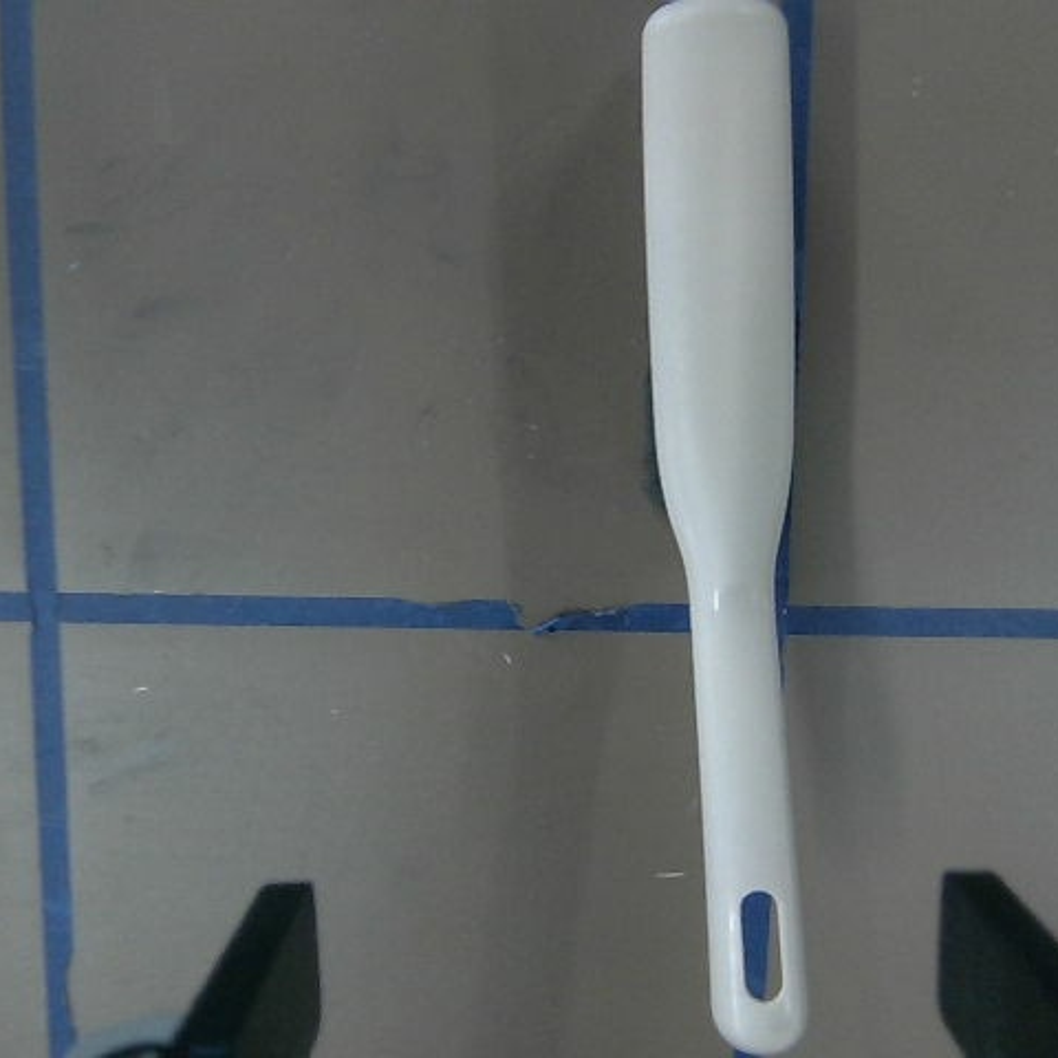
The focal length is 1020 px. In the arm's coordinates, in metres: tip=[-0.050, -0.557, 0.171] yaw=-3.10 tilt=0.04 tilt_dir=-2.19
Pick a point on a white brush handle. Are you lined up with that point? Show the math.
White brush handle: at (715, 54)
Going straight down, the gripper lands at: (572, 673)
Error right in the picture: about 0.036 m
Error up in the picture: about 0.174 m
Picture right, in the arm's axes = (cos(yaw), sin(yaw)) = (cos(-3.10), sin(-3.10)) = (-0.999, -0.042)
Picture up, in the arm's axes = (-sin(yaw), cos(yaw)) = (0.042, -0.999)
Move = error right * picture right + error up * picture up = 0.036 * (-0.999, -0.042) + 0.174 * (0.042, -0.999) = (-0.029, -0.175) m
New position = tip + move = (-0.050, -0.557) + (-0.029, -0.175) = (-0.079, -0.732) m
Distance to move = sqrt((-0.029)^2 + (-0.175)^2) = 0.177 m
Lined up (within 0.02 m)? 0.177 >= 0.02, so no
